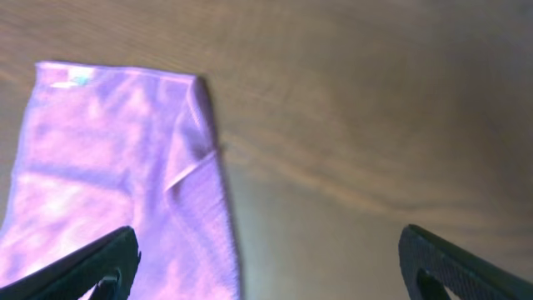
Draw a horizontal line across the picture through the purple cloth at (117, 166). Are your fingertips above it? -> nope
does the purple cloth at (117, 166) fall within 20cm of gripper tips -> nope
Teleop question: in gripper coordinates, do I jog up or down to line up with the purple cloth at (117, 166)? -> down
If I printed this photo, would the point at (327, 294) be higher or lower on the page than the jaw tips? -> lower
